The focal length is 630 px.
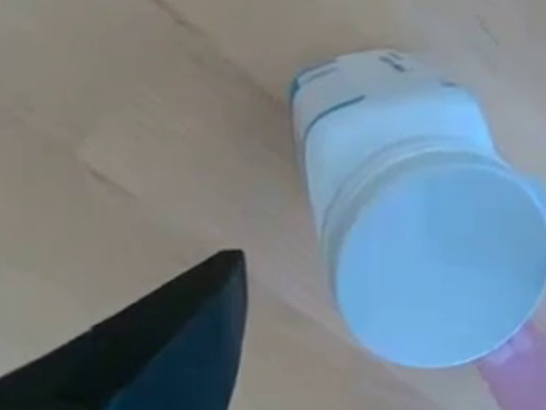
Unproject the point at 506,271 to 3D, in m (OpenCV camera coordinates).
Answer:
(0.040, 0.011, 0.104)

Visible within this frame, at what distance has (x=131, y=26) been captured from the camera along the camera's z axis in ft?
0.54

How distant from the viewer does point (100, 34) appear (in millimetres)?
165

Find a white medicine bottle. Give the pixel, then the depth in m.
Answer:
[405, 206], 0.100 m

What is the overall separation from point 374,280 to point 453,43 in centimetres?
9.4

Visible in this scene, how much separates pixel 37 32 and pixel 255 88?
0.06 metres

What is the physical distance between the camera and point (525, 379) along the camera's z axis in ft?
0.57

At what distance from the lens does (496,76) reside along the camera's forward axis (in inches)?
6.83

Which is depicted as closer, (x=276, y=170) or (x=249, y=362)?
(x=276, y=170)

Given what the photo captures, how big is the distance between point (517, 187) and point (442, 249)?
16mm

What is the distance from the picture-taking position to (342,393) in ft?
0.68

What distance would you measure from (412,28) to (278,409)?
127 mm

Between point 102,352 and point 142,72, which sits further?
point 142,72

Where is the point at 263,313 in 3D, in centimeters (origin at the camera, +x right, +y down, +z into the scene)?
(-0.2, 3.3, 19.5)

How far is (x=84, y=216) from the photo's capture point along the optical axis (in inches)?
7.15

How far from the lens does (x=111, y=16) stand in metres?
0.16

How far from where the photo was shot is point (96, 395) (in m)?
0.07

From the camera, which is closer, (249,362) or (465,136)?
(465,136)
